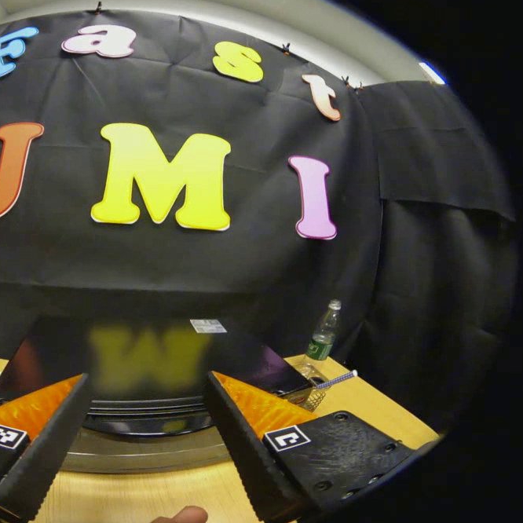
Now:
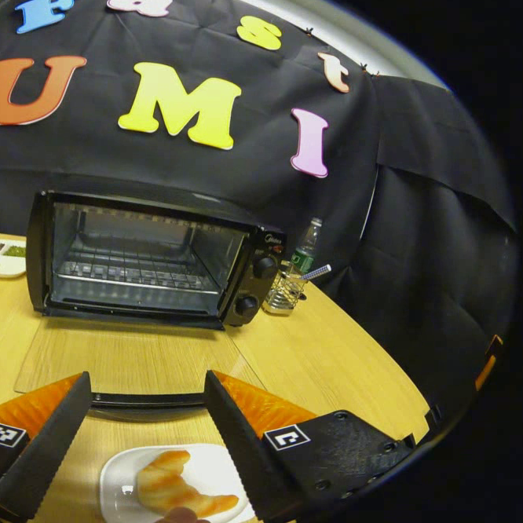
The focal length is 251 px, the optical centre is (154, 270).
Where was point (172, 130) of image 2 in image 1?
[157, 217]
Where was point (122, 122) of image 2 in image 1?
[96, 214]
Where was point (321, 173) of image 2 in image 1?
[330, 233]
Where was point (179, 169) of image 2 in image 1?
[171, 266]
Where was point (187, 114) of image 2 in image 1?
[172, 190]
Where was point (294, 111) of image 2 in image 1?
[292, 161]
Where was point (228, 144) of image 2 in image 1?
[224, 223]
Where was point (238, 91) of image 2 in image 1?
[227, 147]
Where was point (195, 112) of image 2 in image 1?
[182, 186]
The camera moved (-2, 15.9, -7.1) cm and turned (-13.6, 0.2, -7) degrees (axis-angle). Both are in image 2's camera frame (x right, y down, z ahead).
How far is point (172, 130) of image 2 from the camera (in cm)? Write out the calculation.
Match in image 1: (157, 217)
Lens distortion: too large to triangulate
Estimated depth ≈ 56.1 cm
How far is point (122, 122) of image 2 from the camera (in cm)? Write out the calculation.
Match in image 1: (96, 214)
Lens distortion: too large to triangulate
Estimated depth ≈ 53.2 cm
